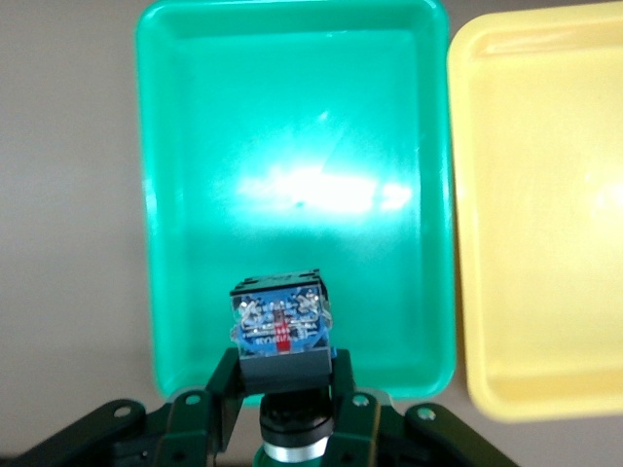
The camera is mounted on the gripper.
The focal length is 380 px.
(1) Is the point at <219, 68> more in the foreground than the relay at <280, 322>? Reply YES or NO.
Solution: NO.
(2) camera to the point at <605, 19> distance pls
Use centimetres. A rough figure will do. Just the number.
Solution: 30
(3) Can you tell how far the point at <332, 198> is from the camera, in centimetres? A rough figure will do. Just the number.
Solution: 33
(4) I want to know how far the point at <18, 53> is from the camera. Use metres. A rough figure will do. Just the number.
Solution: 0.32
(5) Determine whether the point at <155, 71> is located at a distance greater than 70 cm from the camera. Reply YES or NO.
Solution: NO.
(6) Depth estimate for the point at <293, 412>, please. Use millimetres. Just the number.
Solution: 136
